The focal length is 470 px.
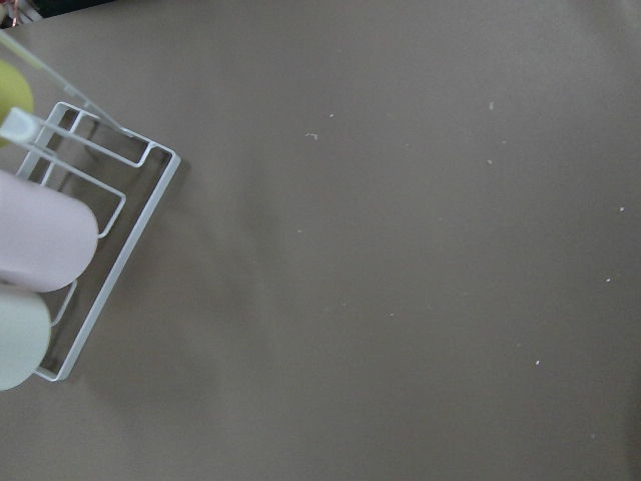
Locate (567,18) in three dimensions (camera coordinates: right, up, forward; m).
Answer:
(0.230, 0.210, 0.433)

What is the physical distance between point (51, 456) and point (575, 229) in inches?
19.03

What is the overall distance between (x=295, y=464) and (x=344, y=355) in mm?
95

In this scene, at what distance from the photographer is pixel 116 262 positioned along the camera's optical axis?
0.415 meters

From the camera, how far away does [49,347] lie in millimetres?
406

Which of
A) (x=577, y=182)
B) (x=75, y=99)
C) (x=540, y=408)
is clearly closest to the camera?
(x=540, y=408)

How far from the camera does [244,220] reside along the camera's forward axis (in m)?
0.416

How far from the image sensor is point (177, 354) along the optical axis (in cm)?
39.8

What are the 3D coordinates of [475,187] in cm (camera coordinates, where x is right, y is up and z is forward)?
(13.6, 4.9, 41.0)

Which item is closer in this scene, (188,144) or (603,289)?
(603,289)

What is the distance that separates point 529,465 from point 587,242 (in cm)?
19.0

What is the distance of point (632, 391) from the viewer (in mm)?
373

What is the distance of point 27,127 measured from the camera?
272mm

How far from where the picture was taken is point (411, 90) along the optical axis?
0.429m

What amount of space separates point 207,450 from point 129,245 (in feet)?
0.621

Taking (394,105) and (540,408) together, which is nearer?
(540,408)

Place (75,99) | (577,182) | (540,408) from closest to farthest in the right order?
1. (540,408)
2. (577,182)
3. (75,99)

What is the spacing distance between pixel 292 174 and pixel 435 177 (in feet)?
0.416

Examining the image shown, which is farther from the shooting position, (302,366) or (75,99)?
(75,99)

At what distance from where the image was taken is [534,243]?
1.307 ft

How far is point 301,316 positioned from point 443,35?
291mm

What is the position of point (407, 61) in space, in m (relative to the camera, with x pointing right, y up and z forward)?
(0.080, 0.169, 0.434)

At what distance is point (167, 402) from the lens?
39.2 cm
